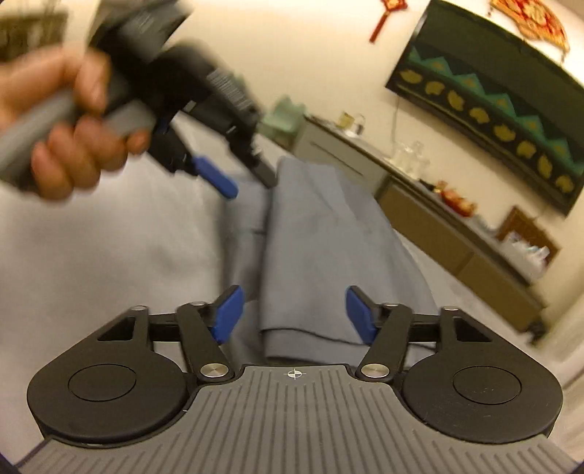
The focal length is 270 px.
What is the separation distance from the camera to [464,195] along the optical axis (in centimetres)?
141.5

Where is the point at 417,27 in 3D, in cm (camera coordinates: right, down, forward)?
(75.2, -129.3, 120.6)

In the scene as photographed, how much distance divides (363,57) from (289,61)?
0.610 metres

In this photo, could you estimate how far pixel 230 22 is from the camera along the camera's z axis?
2048 mm

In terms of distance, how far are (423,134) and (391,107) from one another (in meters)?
0.271

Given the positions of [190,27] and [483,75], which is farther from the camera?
[190,27]

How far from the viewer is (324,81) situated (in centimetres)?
172.7

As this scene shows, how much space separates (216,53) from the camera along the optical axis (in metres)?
2.212

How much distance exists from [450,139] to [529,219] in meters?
0.697

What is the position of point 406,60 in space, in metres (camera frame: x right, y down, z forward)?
(0.668, -1.062, 1.322)

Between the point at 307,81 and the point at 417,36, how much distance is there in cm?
88.1

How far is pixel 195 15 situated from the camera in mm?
2269

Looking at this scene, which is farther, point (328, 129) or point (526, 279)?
point (328, 129)

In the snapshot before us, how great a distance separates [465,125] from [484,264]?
0.777m

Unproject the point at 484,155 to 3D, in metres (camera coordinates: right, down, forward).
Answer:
(1.114, -0.468, 1.295)

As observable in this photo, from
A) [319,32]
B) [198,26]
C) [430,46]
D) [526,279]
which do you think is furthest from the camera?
[198,26]

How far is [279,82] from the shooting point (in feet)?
6.293

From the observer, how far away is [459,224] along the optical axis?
3.863 ft

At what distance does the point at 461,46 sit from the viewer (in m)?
1.099

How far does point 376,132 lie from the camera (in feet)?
5.334

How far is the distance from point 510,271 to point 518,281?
0.073 metres

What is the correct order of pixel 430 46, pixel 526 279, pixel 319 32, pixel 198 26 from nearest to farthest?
pixel 526 279
pixel 430 46
pixel 319 32
pixel 198 26

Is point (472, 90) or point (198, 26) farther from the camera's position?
point (198, 26)
